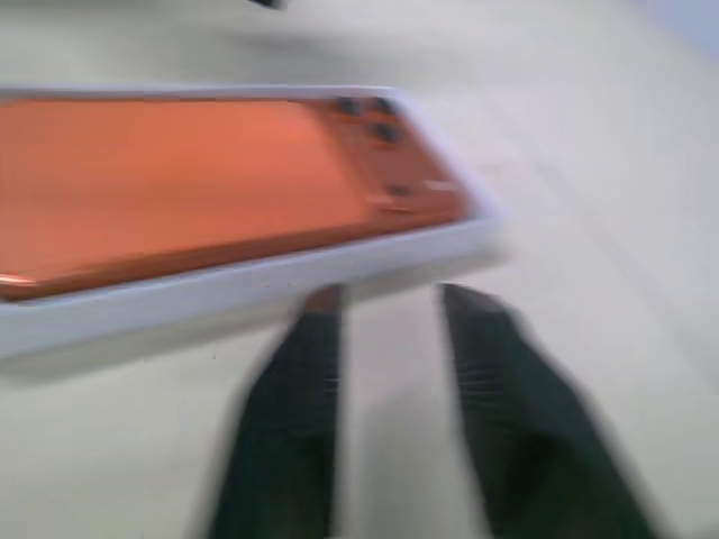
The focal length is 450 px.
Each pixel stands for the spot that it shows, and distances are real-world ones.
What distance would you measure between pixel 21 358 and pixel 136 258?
0.039 meters

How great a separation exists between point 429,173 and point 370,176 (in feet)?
0.097

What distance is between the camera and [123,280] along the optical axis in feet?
0.391

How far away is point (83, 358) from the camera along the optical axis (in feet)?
0.391

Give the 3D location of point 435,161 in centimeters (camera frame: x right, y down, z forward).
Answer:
(3.6, -4.8, 19.7)

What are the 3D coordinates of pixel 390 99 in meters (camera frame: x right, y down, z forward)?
(0.019, -0.087, 0.225)

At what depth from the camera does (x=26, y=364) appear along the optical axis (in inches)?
4.51

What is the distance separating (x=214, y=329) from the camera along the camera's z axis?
0.436 ft

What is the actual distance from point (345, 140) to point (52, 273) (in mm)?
120

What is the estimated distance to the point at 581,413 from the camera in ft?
0.213

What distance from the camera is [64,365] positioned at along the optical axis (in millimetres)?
117

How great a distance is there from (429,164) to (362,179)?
0.037 metres

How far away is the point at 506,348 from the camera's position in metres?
0.072

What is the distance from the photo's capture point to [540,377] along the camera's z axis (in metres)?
0.068
